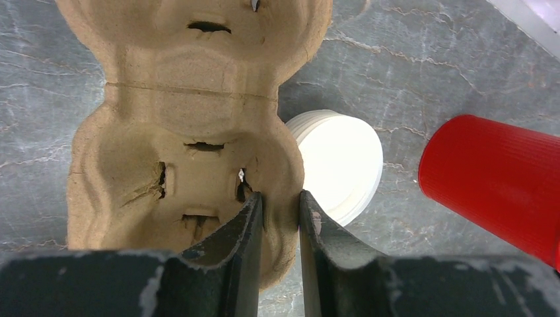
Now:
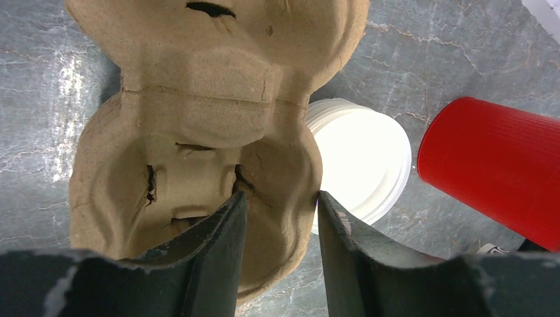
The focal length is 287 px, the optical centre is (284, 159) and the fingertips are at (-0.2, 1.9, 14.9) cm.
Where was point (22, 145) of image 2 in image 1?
[65, 139]
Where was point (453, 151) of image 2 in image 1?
[450, 165]
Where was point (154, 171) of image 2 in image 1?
[165, 167]
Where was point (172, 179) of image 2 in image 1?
[182, 177]
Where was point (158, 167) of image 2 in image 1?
[169, 164]
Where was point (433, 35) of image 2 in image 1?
[426, 56]
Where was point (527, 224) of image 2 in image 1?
[532, 241]
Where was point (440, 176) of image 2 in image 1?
[441, 190]
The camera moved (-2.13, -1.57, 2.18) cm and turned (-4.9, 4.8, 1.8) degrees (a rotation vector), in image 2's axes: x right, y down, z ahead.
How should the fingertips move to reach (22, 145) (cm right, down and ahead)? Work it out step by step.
Same point in image 1: (65, 139)
Lens distortion: small
Without the rotation = (65, 139) rotated by (4.9, -4.8, -1.8) degrees = (21, 120)
Shift in y = 120 - 145 = -25 px
Pixels from centre = 120 - 159 = -39 px
Depth = (focal length * move down - pixels from centre * move ahead) / shift = (287 * (-1.57) - (-39) * 2.18) / (-25) = (-450.59 - (-85.02)) / (-25) = -365.57 / (-25) = 14.6 cm
Right of the camera: about -13.5 cm
Down from the camera: about -0.7 cm
From the fingertips = (right, down, depth) - fingertips = (-13.5, -0.7, 14.6) - (-0.2, 1.9, 14.9) = (-13.3, -2.6, -0.3) cm
Between the fingers? no
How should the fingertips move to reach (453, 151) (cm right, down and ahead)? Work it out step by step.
Same point in image 1: (450, 165)
Lens distortion: small
Without the rotation = (450, 165) rotated by (4.9, -4.8, -1.8) degrees = (419, 136)
Shift in x = 419 - 453 = -34 px
Pixels from centre = 419 - 284 = 135 px
Depth = (focal length * move right - pixels from centre * move ahead) / shift = (287 * (-2.13) - 135 * 2.18) / (-34) = (-611.31 - 294.3) / (-34) = -905.61 / (-34) = 26.6 cm
Right of the camera = (x - centre x) * depth / focal length = (453 - 284) * 26.6 / 287 = 15.7 cm
Down from the camera = (y - centre y) * depth / focal length = (151 - 159) * 26.6 / 287 = -0.7 cm
From the fingertips = (right, down, depth) - fingertips = (15.7, -0.7, 26.6) - (-0.2, 1.9, 14.9) = (15.9, -2.6, 11.7) cm
Between the fingers? no
